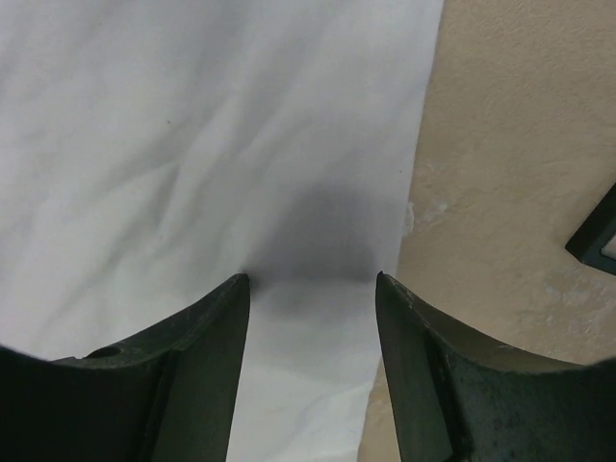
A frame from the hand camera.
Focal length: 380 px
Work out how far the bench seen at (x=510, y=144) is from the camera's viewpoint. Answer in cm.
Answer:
Along the camera's viewing axis, the bench seen at (x=510, y=144) is 13.9 centimetres out.
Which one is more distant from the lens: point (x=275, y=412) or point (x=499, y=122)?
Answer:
Depth comparison of point (x=275, y=412) and point (x=499, y=122): the farther is point (x=275, y=412).
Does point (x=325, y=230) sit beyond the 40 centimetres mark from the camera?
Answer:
No
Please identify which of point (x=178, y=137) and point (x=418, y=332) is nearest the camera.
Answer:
From the camera's viewpoint, the closer of point (x=178, y=137) and point (x=418, y=332) is point (x=418, y=332).
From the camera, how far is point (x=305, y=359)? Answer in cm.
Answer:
The camera sees point (x=305, y=359) at a depth of 17.8 centimetres.
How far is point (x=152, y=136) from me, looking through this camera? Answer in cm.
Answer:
The distance between the lens and point (x=152, y=136) is 12.1 centimetres.
